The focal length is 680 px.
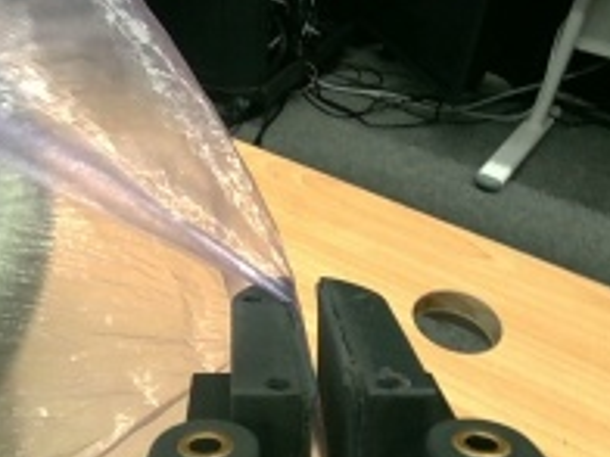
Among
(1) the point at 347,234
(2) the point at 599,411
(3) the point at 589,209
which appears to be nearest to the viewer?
(2) the point at 599,411

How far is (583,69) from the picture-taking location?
1.979m

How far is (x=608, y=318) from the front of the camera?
402 millimetres

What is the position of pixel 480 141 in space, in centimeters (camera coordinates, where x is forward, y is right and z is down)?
(189.7, 46.8, -23.0)

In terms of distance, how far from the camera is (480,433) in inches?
2.75

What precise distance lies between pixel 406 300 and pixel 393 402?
0.326m

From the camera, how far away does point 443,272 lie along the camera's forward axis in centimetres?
41.9

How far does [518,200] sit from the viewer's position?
1.689 meters

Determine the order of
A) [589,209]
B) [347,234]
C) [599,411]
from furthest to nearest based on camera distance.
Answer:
[589,209]
[347,234]
[599,411]

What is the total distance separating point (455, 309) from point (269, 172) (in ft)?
0.550

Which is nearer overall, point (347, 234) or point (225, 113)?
point (347, 234)

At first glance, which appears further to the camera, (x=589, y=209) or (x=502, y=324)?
(x=589, y=209)

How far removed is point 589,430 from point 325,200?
0.216m

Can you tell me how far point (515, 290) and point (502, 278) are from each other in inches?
0.45

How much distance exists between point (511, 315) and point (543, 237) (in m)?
1.256

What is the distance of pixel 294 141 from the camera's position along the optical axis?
1.802 meters

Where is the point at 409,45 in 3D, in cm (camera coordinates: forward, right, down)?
(193.4, 28.0, -49.9)

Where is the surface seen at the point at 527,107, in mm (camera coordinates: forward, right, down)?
(2012, 624, -339)

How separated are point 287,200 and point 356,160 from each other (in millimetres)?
1317

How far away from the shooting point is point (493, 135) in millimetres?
1934

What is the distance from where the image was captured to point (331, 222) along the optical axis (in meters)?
0.447

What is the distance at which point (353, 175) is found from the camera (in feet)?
5.601

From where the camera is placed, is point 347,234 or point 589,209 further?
point 589,209
